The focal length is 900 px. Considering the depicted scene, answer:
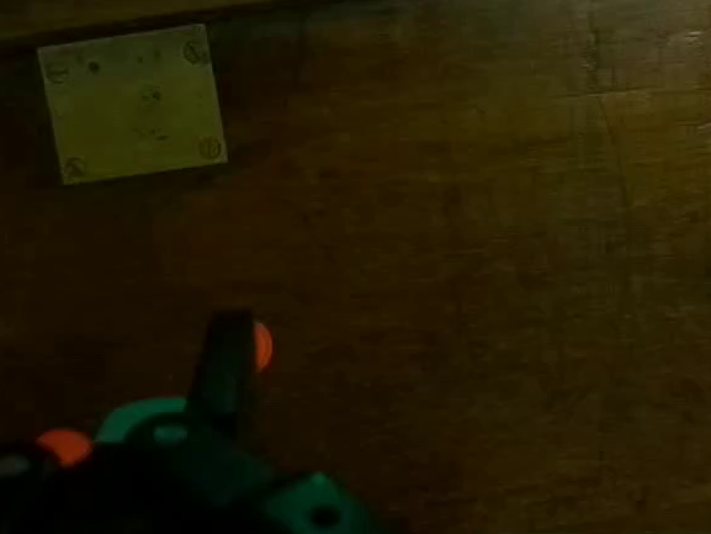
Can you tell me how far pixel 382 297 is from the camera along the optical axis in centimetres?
45.9

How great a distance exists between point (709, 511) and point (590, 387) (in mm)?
96

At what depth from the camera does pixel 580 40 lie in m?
0.429

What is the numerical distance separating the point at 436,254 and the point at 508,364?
7.0cm

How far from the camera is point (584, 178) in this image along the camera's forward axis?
1.471ft

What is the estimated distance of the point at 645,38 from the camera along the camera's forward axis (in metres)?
0.431

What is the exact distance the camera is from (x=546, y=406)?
47.7 centimetres

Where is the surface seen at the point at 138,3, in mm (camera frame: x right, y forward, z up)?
(-262, 1075, 319)

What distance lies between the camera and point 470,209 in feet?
1.474

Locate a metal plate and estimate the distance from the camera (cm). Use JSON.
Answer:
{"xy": [133, 104], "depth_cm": 42.3}

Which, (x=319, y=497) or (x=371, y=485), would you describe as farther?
(x=371, y=485)

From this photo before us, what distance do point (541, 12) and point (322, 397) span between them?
0.220m

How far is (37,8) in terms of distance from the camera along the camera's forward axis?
1070mm

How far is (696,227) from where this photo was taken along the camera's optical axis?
18.03 inches

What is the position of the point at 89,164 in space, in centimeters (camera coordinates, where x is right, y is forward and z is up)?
(-12.8, 43.0, 4.9)

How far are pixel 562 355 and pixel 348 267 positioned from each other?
12.1cm

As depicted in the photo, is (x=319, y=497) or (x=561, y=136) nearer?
(x=319, y=497)
